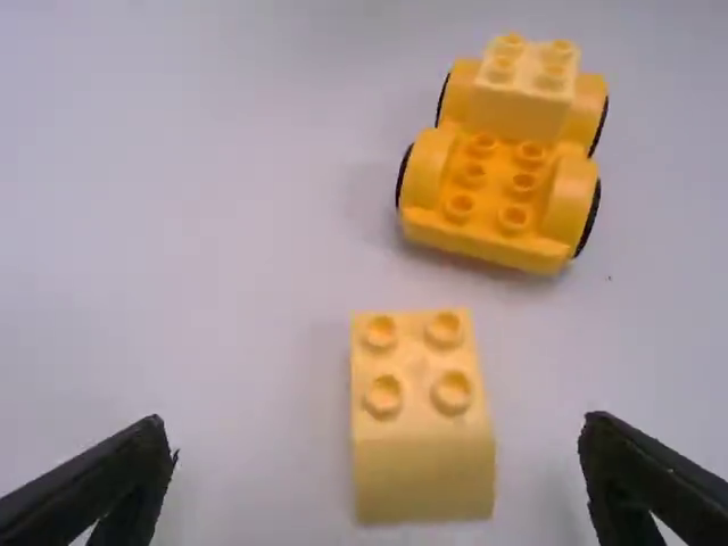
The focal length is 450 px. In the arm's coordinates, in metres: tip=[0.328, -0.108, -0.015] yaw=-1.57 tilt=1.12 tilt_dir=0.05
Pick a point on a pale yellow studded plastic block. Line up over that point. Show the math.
Pale yellow studded plastic block: at (423, 440)
Going straight down, the gripper lands at: (376, 440)
Gap right in the image ~ 0.010 m
Gap up in the image ~ 0.000 m
Image right, in the arm's axes = (cos(yaw), sin(yaw)) = (cos(-1.57), sin(-1.57)) = (0.001, -1.000)
Image up, in the arm's axes = (-sin(yaw), cos(yaw)) = (1.000, 0.001)
Move = gap right * image right + gap up * image up = 0.010 * (0.001, -1.000) + 0.000 * (1.000, 0.001) = (0.000, -0.010) m
Goal = tip + move = (0.328, -0.108) + (0.000, -0.010) = (0.328, -0.118) m
Length of the move = sqrt(0.000**2 + (-0.010)**2) = 0.010 m
Lined up already (within 0.02 m)? 0.010 < 0.02, so yes
